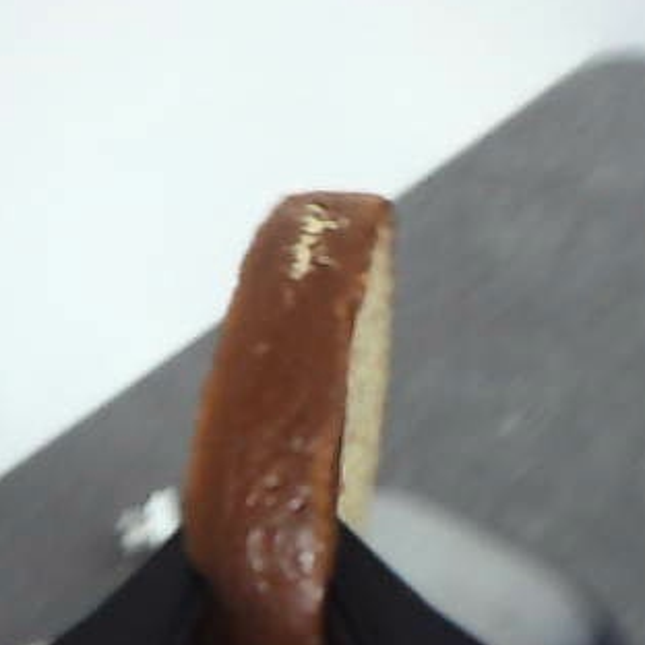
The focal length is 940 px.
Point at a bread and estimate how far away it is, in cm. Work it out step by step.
Location: (284, 449)
Opposite edges: (182, 492), (335, 519)
Apparent span = √((335 − 182)² + (519 − 492)²) = 155 px
Physical span ≈ 1.7 cm
Distance from the camera = focal length × physical span ÷ apparent span = 940 × 1.7 ÷ 155 = 10.3 cm
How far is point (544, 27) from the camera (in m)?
1.019
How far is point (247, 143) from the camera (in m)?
0.786
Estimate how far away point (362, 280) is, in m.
0.113
